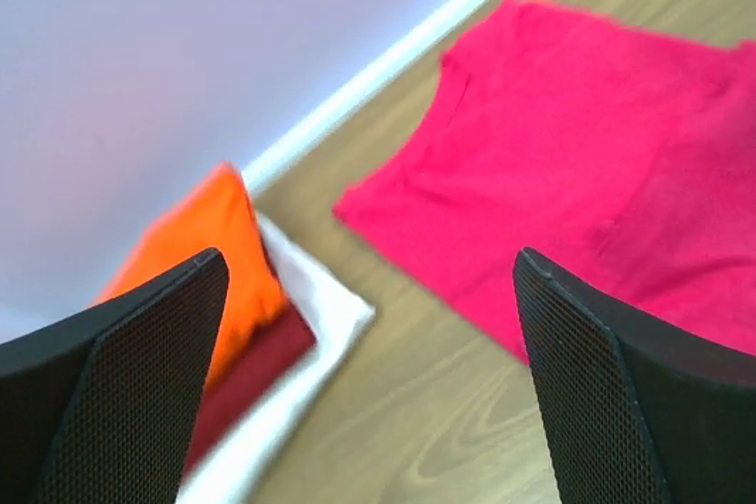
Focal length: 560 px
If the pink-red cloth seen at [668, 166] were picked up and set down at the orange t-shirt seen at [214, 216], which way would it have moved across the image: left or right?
Left
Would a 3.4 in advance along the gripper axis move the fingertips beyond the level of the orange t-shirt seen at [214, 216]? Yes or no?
No
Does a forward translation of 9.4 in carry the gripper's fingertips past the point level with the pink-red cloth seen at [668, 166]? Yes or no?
Yes
